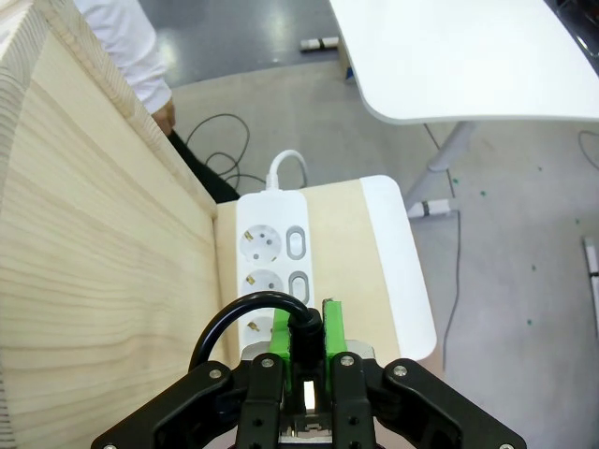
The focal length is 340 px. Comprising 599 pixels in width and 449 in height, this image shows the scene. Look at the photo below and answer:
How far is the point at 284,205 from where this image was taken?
0.315 m

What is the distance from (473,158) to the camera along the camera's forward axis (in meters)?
1.424

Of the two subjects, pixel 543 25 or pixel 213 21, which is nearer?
pixel 543 25

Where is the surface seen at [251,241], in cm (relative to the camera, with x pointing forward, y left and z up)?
(31.2, 4.5, -0.9)

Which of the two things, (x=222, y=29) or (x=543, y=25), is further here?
(x=222, y=29)

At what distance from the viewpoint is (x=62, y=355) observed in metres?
0.089

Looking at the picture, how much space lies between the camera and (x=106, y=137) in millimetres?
145

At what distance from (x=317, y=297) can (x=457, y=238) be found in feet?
3.898

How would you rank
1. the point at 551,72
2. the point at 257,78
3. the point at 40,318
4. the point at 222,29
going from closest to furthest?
the point at 40,318
the point at 551,72
the point at 257,78
the point at 222,29

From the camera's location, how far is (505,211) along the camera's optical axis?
1.343 m

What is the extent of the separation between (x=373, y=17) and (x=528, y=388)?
1.496 meters

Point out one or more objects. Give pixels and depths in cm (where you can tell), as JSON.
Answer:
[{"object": "cable", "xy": [220, 322]}, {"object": "power strip", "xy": [270, 270], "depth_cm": 30.1}]

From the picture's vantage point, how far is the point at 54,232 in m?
0.098

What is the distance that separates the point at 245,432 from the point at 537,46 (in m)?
0.796

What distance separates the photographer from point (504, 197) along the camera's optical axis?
136.2cm

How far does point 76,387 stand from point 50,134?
3.65 inches

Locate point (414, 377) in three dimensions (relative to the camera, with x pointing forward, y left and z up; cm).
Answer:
(9.3, -3.5, -4.5)

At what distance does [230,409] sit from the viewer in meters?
0.097
